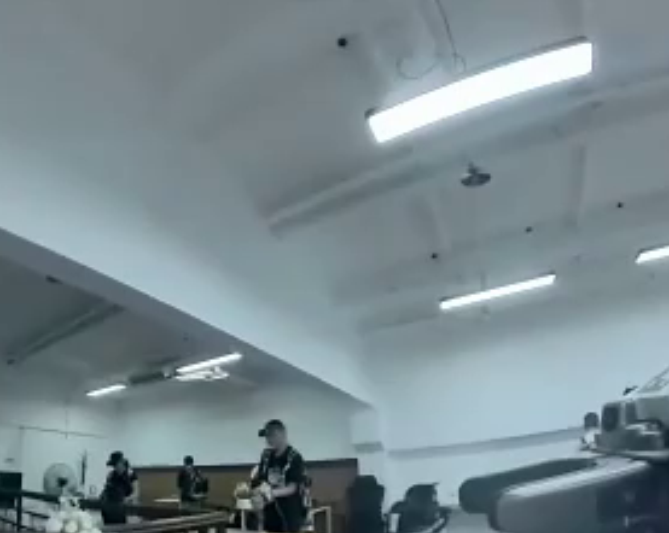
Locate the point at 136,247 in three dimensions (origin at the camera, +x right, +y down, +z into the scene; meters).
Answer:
(-0.992, -0.145, 1.737)

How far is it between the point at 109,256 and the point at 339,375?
3.023 meters

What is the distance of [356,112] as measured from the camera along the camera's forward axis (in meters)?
2.897

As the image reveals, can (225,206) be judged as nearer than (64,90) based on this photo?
No

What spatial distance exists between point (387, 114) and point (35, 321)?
4.725 m

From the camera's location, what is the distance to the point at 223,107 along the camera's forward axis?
258.9cm

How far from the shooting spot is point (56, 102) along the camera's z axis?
1591mm

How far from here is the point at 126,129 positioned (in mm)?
2087

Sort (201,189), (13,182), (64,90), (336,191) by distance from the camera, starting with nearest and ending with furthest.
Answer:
(13,182), (64,90), (201,189), (336,191)

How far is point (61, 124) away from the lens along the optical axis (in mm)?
1567

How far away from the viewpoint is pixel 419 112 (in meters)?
1.971

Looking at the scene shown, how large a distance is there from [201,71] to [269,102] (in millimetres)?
526

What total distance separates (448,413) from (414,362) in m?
0.820

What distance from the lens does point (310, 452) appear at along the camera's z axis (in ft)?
16.380

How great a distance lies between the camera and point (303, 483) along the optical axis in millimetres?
2696

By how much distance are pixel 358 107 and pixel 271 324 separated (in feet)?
5.791

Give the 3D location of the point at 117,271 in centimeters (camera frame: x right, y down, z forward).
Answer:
(-99.8, -2.3, 153.9)

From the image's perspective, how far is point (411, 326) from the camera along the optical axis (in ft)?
17.909

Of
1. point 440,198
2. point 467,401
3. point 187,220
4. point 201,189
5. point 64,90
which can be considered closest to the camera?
point 64,90

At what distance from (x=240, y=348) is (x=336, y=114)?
1.879 meters

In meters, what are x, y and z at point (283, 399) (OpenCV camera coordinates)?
(-0.700, 2.018, 5.424)

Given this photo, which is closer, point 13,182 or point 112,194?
point 13,182

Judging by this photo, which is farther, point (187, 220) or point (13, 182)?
point (187, 220)
